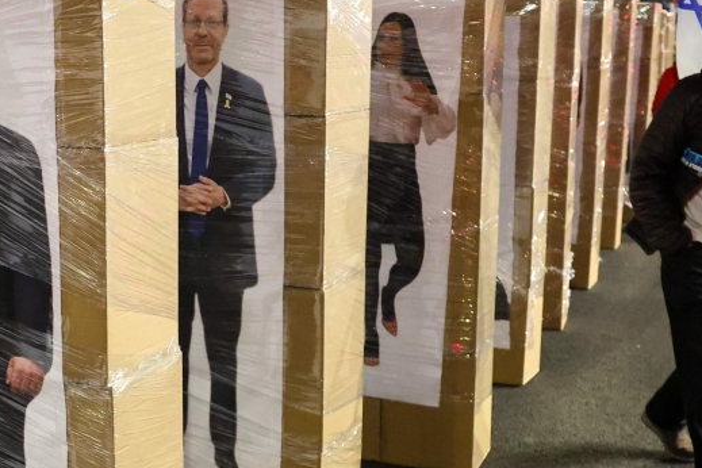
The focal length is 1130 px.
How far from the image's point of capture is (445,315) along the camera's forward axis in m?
4.43

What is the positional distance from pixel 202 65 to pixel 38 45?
1.06m

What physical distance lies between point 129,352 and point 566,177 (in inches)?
179

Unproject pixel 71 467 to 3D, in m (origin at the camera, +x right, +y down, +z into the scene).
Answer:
(-0.59, 0.49, 2.35)

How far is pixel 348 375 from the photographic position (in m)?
3.46

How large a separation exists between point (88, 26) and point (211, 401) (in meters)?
1.59

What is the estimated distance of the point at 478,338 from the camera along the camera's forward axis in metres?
4.41

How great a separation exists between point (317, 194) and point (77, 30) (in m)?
1.17

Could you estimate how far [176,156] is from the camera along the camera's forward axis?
2.40 meters

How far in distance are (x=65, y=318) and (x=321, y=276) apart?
1.09 meters

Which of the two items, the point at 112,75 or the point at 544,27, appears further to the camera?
the point at 544,27

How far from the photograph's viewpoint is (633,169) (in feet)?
13.6

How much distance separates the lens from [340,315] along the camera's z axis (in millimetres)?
3353

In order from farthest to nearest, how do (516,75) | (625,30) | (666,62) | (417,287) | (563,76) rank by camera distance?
(666,62)
(625,30)
(563,76)
(516,75)
(417,287)

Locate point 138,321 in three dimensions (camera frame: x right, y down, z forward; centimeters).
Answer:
(-44, 18, 234)

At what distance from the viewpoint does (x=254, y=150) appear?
3259mm

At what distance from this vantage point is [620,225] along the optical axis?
33.0 ft

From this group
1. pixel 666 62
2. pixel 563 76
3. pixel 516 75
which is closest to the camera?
pixel 516 75

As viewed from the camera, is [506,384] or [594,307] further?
[594,307]

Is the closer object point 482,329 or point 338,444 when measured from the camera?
point 338,444

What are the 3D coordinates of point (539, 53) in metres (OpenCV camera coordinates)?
(0.85, -0.82, 5.29)

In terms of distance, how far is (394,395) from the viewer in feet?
14.9

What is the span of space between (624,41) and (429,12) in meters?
5.57
